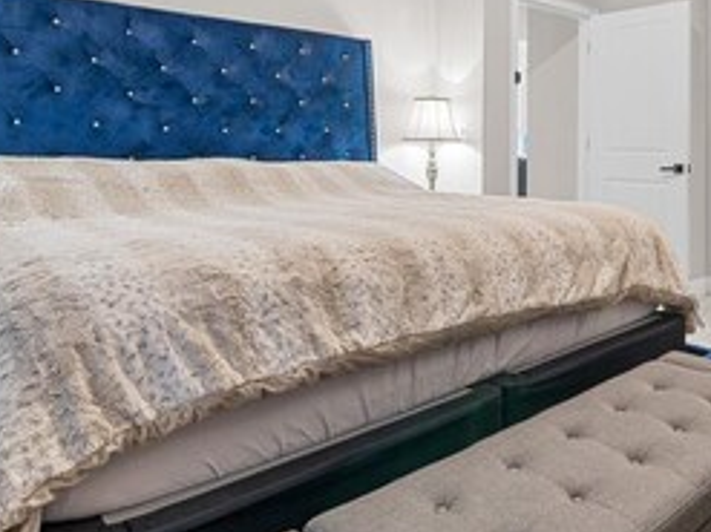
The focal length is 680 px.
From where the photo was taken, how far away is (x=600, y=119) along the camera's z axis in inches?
187

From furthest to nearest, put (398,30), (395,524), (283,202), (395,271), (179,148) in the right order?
(398,30)
(179,148)
(283,202)
(395,271)
(395,524)

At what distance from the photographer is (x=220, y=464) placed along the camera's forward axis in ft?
4.74

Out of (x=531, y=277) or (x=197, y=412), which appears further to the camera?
(x=531, y=277)

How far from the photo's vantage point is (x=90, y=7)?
10.4ft

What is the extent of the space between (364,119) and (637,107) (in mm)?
2018

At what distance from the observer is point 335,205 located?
265 cm

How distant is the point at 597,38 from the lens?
468 cm

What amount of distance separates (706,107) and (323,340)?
4193mm

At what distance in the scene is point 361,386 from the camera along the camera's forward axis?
1609mm

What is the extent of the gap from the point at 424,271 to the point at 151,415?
644mm

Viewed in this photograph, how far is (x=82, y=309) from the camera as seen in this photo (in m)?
1.33

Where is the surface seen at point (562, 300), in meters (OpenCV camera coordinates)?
(0.60, 0.09, 1.90)

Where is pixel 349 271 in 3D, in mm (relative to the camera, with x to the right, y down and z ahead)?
(7, 2, 1554)

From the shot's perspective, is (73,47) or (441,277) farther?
(73,47)

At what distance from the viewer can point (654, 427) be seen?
145 centimetres

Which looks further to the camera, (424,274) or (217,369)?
(424,274)

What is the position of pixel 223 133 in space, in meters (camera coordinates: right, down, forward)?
(-0.61, -0.68, 3.55)

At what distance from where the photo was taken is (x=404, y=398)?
168 cm

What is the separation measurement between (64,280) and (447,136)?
9.92ft

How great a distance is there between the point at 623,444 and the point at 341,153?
2765 mm

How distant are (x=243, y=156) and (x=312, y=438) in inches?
90.1

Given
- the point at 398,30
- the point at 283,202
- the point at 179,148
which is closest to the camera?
the point at 283,202
